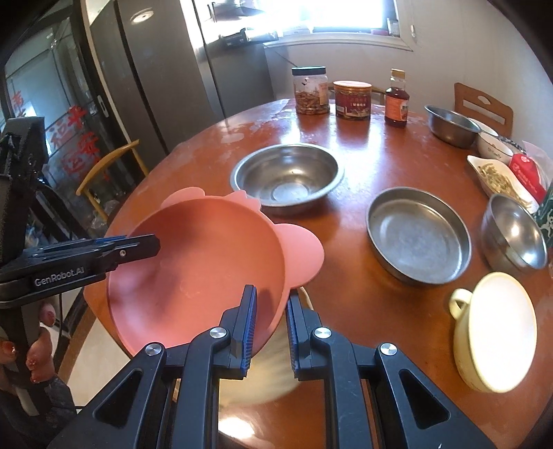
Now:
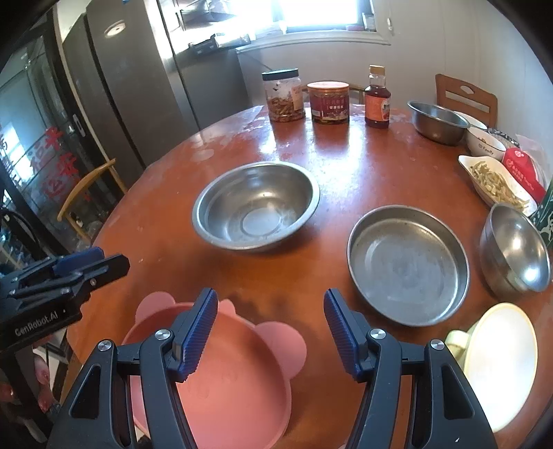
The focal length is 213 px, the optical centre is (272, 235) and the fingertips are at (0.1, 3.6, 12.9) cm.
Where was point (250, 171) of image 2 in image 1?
[284, 150]
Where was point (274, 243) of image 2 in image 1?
[301, 205]
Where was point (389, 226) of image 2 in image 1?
[402, 205]
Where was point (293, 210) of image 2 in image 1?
[319, 186]
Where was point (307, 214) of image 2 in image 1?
[331, 186]
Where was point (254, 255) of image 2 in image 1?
[282, 217]
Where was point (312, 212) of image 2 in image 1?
[335, 184]
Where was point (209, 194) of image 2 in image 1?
[245, 165]
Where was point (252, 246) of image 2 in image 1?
[282, 204]
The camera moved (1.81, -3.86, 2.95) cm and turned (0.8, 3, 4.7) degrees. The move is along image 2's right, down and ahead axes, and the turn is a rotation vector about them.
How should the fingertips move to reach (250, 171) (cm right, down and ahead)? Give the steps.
In image 1: (284, 150)
Lens distortion: too large to triangulate
Estimated depth ≈ 28.1 cm
Right of the camera ≈ -3.0 cm
Down from the camera ≈ -8.8 cm
From the fingertips = (right, down, depth) - fingertips = (-3.0, -8.8, 28.1) - (0.1, 3.6, 12.9) = (-3.1, -12.4, 15.2) cm
Is that point where the fingertips would close? no
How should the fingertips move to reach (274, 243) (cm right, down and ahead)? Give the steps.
In image 1: (301, 205)
Lens distortion: small
With the camera's turn undone = (301, 205) rotated by (-0.8, -3, -4.7) degrees = (287, 206)
Shift in y = 206 - 243 = -37 px
Pixels from centre = 206 - 235 = -29 px
Depth = (focal length * move down - pixels from centre * move ahead) / shift = (213 * (-3.86) - (-29) * 2.95) / (-37) = (-822.18 - (-85.55)) / (-37) = -736.63 / (-37) = 19.9 cm
Right of the camera = (x - centre x) * depth / focal length = (274 - 272) * 19.9 / 213 = 0.2 cm
Down from the camera = (y - centre y) * depth / focal length = (243 - 235) * 19.9 / 213 = 0.7 cm
From the fingertips = (right, down, depth) - fingertips = (0.2, 0.7, 19.9) - (0.1, 3.6, 12.9) = (0.1, -2.9, 7.0) cm
Is that point where the fingertips would close? no
